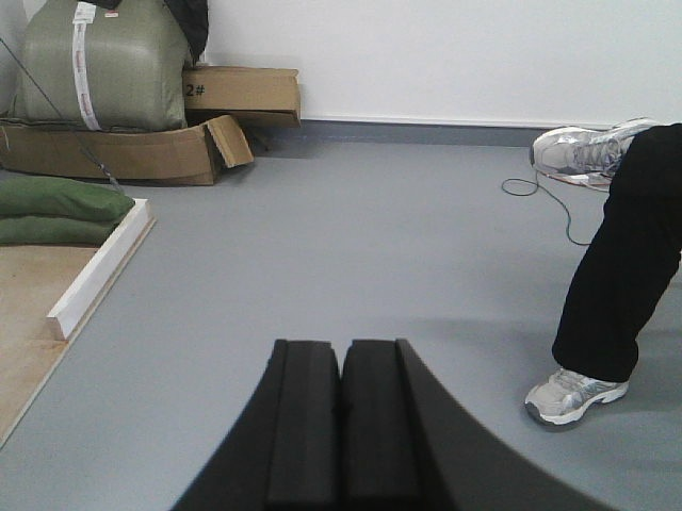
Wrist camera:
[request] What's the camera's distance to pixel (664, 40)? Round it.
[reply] Somewhere near 91 inches.
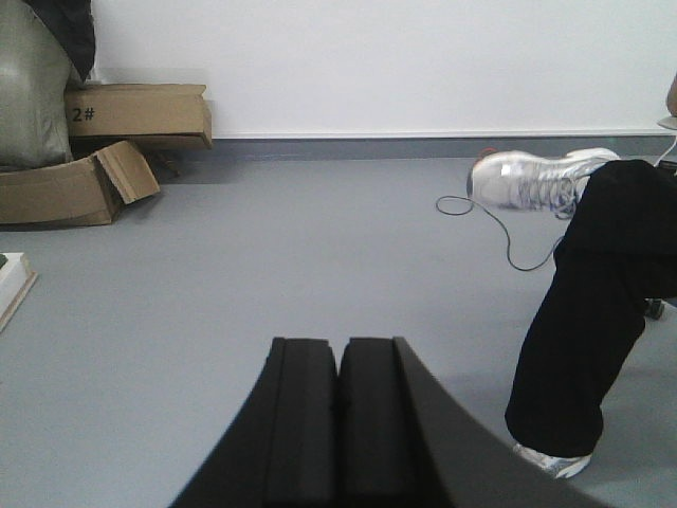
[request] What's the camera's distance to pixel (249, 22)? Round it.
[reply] Somewhere near 82 inches.
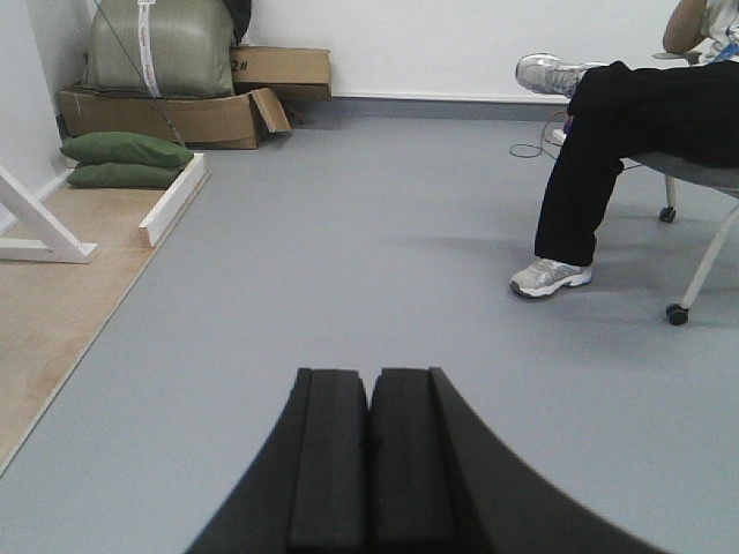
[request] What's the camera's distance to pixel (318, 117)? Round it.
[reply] Somewhere near 123 inches.
